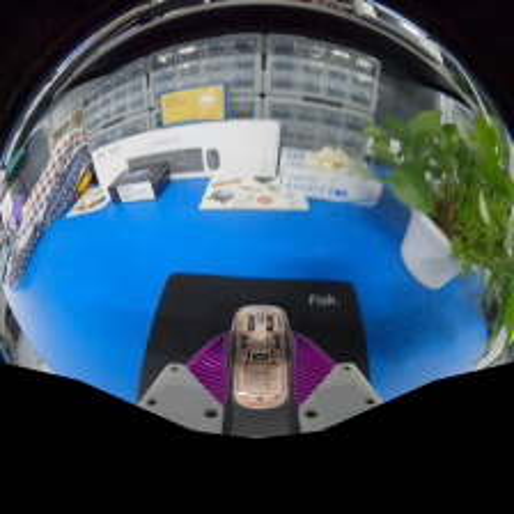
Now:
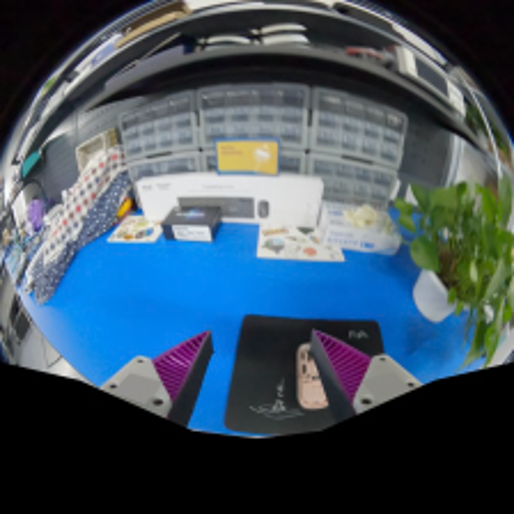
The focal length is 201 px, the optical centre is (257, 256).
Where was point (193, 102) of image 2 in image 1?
[145, 66]
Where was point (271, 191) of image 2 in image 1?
[220, 138]
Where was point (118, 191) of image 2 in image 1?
[78, 166]
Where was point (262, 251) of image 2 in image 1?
[206, 202]
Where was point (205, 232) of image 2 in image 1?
[147, 189]
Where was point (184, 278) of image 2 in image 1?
[121, 239]
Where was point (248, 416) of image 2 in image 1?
hidden
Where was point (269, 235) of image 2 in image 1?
[219, 186]
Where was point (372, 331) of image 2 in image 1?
[345, 296]
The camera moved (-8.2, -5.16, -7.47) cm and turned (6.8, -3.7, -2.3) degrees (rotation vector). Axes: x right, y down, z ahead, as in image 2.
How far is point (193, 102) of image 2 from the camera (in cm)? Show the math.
Match in image 1: (145, 66)
Lens distortion: too large to triangulate
Estimated depth ≈ 38.9 cm
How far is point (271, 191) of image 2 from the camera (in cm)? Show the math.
Match in image 1: (220, 138)
Lens distortion: too large to triangulate
Estimated depth ≈ 49.0 cm
